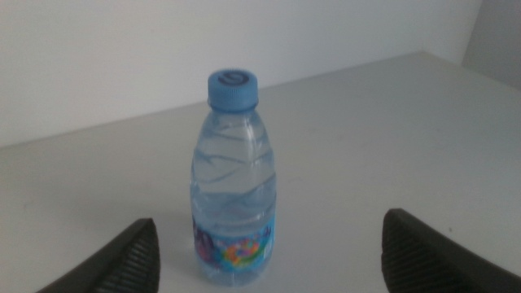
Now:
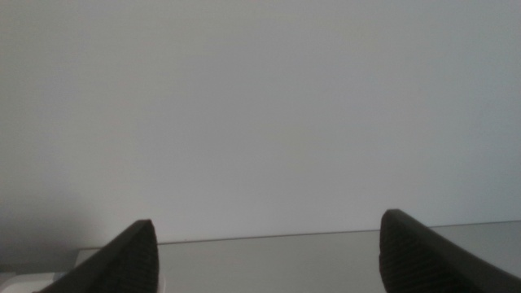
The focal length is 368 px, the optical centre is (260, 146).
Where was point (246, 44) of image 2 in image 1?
out of view
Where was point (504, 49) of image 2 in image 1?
out of view
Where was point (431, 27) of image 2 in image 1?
out of view
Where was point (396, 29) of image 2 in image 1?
out of view
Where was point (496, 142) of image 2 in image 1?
out of view
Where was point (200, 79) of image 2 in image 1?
out of view
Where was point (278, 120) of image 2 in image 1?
out of view
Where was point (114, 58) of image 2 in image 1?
out of view
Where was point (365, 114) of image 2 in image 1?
out of view
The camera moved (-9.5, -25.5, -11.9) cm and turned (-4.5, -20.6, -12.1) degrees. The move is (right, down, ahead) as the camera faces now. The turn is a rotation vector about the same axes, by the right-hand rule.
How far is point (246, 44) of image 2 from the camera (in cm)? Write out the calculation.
Match in image 1: out of view, so can't triangulate
Depth by eye ≈ 47.7 cm
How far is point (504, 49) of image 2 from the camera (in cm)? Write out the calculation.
Match in image 1: out of view, so can't triangulate
Depth by eye ≈ 51.8 cm
